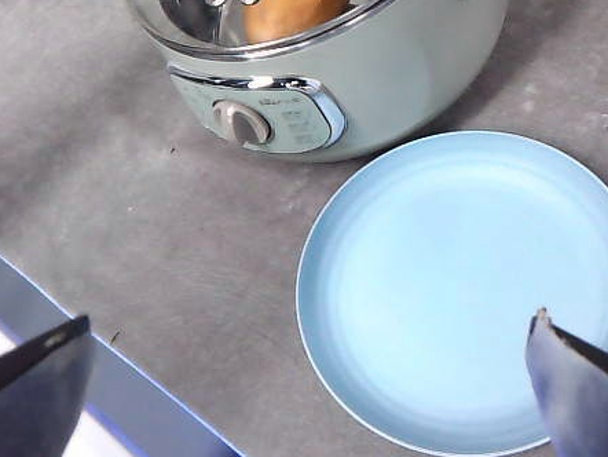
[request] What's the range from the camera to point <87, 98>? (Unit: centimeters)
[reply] 58.6 centimeters
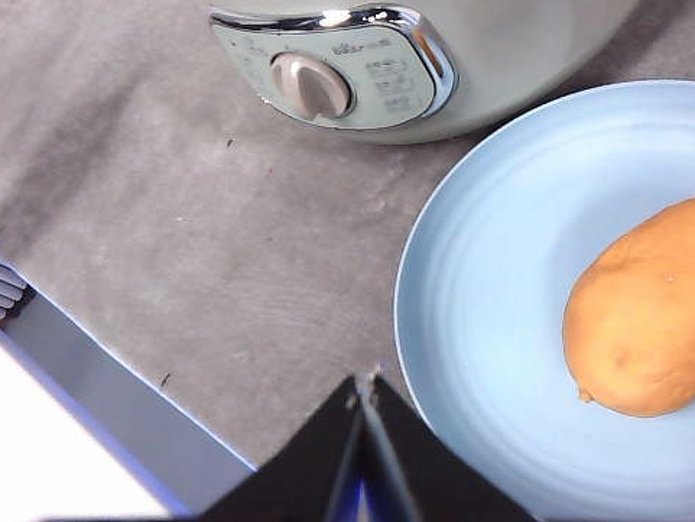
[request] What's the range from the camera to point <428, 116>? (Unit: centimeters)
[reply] 31.1 centimeters
